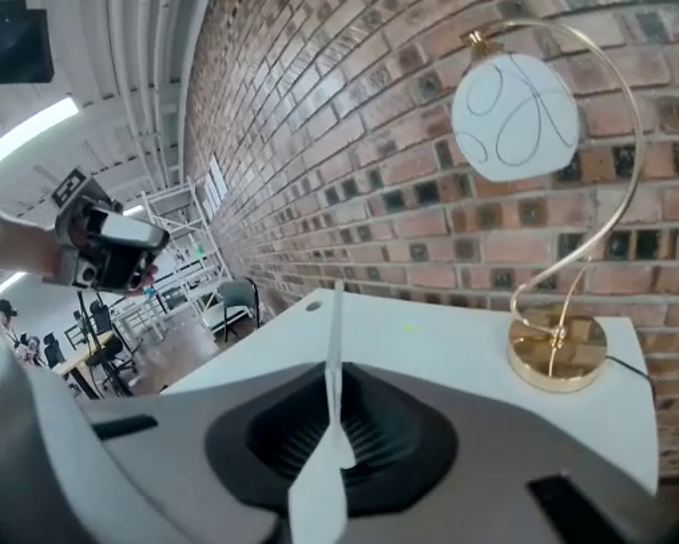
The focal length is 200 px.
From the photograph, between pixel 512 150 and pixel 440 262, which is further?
pixel 440 262

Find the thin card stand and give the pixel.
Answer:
[317,508]

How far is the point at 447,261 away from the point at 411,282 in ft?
0.39

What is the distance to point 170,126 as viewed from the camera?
6.056ft

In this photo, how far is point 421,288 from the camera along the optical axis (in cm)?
47.7

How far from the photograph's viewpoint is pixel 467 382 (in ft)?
0.79

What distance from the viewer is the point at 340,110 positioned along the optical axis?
0.38 meters

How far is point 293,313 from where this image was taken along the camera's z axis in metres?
0.62

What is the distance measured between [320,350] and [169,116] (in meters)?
3.27

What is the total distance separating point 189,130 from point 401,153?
6.968 ft

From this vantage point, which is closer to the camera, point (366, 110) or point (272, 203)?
point (366, 110)

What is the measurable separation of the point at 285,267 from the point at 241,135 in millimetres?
675

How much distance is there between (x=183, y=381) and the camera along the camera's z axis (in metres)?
0.43

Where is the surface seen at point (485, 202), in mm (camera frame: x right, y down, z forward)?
(251, -115, 289)

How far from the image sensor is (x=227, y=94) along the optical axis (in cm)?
65.9

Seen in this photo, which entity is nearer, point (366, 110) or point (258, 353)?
point (366, 110)

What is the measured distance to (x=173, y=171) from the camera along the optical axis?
8.624ft

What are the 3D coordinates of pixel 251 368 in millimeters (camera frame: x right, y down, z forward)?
(-204, 229, 432)
